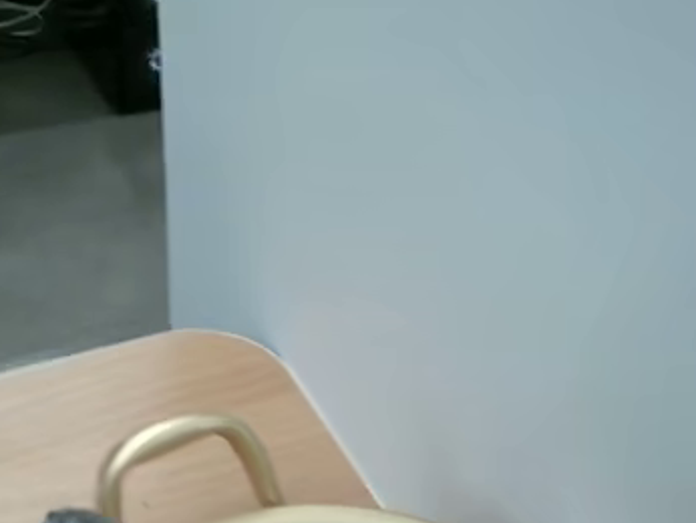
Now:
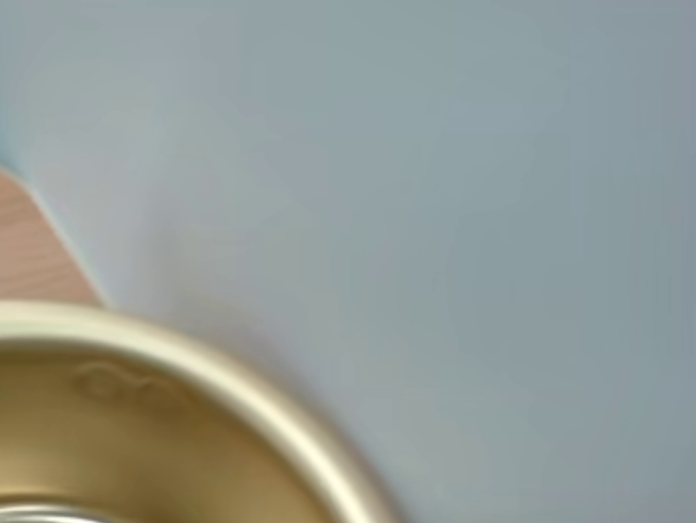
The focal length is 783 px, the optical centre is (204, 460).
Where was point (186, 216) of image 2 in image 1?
[455, 422]
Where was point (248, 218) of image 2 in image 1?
[523, 439]
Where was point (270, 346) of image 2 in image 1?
out of view
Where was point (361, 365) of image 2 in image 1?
out of view
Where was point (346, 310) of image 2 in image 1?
out of view
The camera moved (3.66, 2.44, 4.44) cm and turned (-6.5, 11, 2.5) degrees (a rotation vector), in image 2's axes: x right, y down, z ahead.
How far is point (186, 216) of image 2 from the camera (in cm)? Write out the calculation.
Match in image 1: (455, 422)
Lens distortion: small
Corrected for the turn = (455, 422) rotated by (6.5, -11, -2.5) degrees = (295, 328)
Parallax in y = 328 - 216 = 112 px
Pixels from centre = 328 - 460 = -132 px
Depth = (focal length · move down - pixels from centre · move ahead) / parallax = (783 · 2.44 - (-132) · 4.44) / 112 = (1910.52 - (-586.08)) / 112 = 2496.6 / 112 = 22.3 cm
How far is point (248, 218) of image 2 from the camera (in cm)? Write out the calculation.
Match in image 1: (523, 439)
Lens distortion: small
Corrected for the turn = (523, 439) rotated by (6.5, -11, -2.5) degrees = (358, 343)
Parallax in y = 343 - 218 = 125 px
Pixels from centre = 343 - 460 = -117 px
Depth = (focal length · move down - pixels from centre · move ahead) / parallax = (783 · 2.44 - (-117) · 4.44) / 125 = (1910.52 - (-519.48)) / 125 = 2430 / 125 = 19.4 cm
